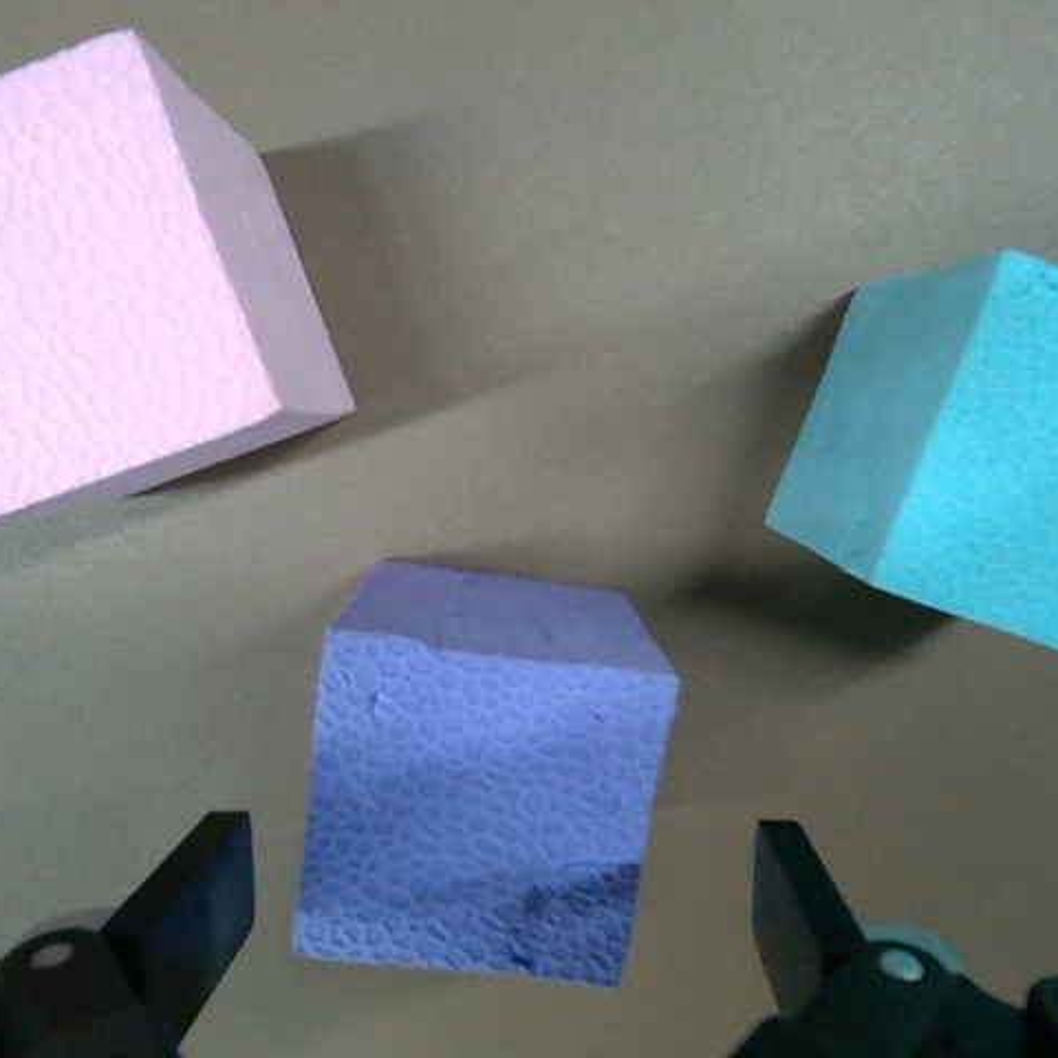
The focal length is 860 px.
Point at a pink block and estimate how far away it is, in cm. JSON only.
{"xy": [69, 276], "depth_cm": 12.7}
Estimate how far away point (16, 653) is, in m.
0.199
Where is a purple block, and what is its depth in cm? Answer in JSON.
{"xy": [486, 761], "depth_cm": 14.2}
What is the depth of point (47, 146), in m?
0.124
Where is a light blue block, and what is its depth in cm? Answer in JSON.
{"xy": [1026, 455], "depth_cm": 14.0}
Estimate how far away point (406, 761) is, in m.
0.141
